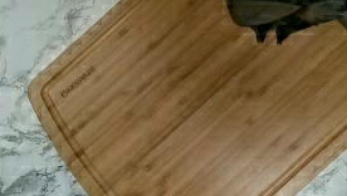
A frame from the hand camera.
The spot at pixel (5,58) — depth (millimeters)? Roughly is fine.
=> 479
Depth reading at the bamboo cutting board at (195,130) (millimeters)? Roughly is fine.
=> 422
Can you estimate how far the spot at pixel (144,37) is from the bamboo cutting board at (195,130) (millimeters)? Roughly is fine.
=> 122
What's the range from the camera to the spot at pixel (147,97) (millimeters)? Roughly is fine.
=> 436
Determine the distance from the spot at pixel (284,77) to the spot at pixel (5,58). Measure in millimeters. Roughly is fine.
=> 326
